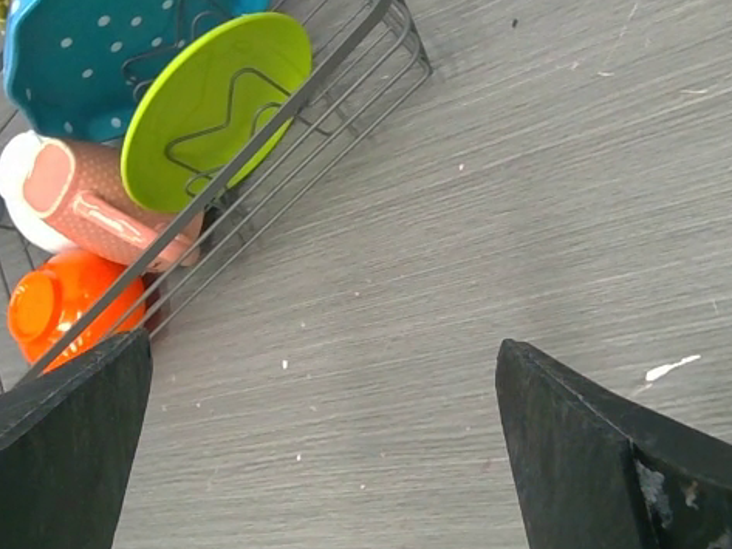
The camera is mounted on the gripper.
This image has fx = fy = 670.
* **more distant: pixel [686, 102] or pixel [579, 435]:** pixel [686, 102]
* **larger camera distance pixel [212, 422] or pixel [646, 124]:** pixel [212, 422]
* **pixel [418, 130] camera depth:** 17.1 inches
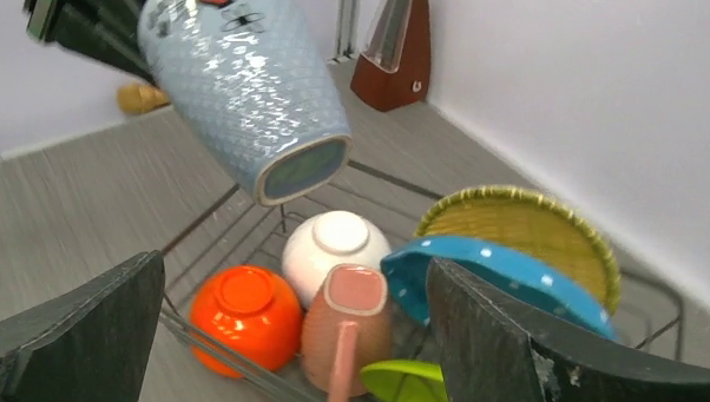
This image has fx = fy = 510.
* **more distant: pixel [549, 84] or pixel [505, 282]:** pixel [549, 84]
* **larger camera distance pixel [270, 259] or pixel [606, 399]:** pixel [270, 259]
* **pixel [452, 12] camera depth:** 30.8 inches
